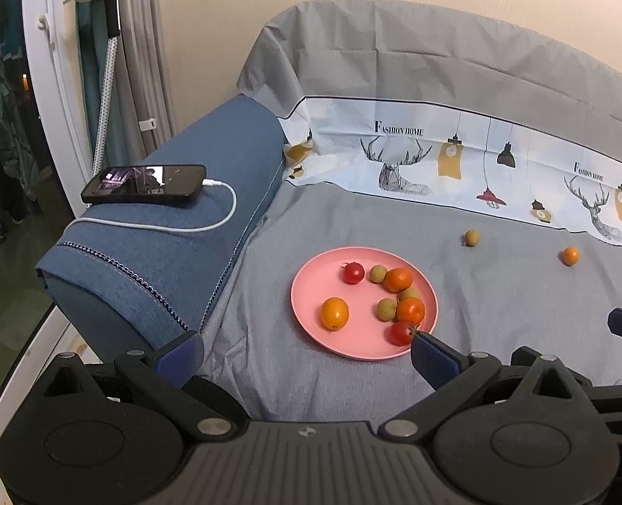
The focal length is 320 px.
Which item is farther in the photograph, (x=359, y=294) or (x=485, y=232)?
(x=485, y=232)

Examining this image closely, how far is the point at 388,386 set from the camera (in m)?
0.33

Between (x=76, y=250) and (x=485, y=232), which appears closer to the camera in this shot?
(x=76, y=250)

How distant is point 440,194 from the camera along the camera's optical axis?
65.3 centimetres

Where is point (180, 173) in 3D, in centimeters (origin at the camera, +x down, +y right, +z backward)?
(-9.7, -16.0, -36.1)

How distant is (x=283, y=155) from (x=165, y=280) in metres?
0.48

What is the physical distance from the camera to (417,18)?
1.874 feet

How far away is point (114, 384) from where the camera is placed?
79 mm

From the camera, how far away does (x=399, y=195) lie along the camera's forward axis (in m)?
0.65

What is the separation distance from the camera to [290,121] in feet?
2.18

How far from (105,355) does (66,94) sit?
89.6 cm

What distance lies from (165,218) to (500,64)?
0.80 metres

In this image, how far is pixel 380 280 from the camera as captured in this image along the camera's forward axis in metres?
0.45

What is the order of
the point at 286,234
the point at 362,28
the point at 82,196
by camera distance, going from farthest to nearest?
the point at 362,28 → the point at 286,234 → the point at 82,196

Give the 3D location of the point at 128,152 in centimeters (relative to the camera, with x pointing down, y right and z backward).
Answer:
(-28.6, -51.9, -77.0)

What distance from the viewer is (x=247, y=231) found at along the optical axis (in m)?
0.51

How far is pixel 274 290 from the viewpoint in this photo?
43.0 centimetres

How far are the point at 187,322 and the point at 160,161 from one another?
0.824ft

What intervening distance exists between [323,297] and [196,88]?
0.89m

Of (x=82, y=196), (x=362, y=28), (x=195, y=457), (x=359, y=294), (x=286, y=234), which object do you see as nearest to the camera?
(x=195, y=457)

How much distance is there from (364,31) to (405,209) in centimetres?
43.6

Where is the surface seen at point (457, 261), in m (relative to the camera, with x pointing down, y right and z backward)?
(0.015, 0.247, -0.497)

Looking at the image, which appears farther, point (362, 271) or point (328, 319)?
point (362, 271)
